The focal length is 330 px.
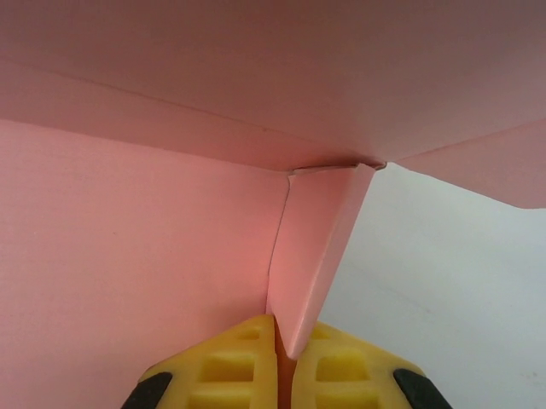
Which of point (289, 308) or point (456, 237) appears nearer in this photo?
point (289, 308)

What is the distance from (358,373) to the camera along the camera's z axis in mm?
69

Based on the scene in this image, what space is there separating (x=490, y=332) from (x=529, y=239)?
14.2 cm

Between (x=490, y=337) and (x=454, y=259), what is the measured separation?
8.3cm

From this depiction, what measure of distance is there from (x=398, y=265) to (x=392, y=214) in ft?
0.208

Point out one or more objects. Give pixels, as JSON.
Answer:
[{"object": "paper box", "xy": [310, 256]}]

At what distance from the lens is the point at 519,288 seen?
359 millimetres

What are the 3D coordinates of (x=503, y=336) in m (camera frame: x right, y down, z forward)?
(0.228, 0.132, 0.329)

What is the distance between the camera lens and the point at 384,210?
0.390m

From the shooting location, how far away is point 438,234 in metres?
0.381

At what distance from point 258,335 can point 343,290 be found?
10.49 inches

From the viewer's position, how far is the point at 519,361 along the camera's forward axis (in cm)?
31.8

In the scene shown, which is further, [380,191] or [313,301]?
[380,191]

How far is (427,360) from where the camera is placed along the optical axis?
1.009 ft

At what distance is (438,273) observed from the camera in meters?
0.355

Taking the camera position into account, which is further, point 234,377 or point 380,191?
point 380,191

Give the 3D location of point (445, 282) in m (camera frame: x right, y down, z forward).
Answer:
(0.181, 0.083, 0.351)

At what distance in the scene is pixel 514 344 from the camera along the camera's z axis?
326 millimetres
